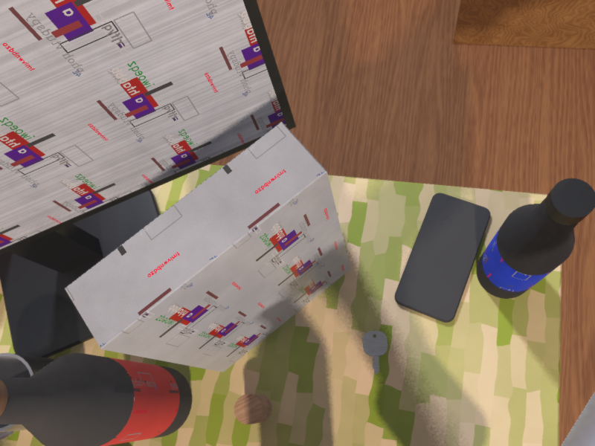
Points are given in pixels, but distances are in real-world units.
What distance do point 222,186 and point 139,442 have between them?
376mm

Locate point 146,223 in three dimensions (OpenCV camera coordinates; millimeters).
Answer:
(-190, 0, 669)

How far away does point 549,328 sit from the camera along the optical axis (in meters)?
0.57

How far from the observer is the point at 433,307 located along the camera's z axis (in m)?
0.59

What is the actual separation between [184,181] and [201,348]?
274mm

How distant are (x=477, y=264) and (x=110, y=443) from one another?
41.7cm

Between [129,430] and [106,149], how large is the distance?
245 mm

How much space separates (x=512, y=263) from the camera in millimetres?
472

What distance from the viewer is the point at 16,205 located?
18.94 inches

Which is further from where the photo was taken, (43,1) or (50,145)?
(50,145)

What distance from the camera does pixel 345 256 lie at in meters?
0.56

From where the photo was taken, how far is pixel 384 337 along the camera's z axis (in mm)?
588

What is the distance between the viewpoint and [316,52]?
1629 mm

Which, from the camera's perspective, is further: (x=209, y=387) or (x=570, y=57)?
(x=570, y=57)

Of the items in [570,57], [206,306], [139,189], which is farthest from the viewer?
[570,57]

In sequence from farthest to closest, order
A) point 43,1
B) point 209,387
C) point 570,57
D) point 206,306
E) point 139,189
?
point 570,57, point 209,387, point 139,189, point 206,306, point 43,1

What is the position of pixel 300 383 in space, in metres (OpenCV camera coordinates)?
(0.003, 0.177, 0.590)

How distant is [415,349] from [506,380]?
98 millimetres

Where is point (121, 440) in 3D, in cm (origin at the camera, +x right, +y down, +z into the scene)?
(-15.7, 19.4, 47.6)

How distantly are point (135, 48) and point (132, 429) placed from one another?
12.74 inches

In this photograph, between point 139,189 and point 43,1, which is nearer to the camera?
point 43,1

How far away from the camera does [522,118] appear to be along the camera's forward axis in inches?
57.49

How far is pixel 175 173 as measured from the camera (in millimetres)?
535
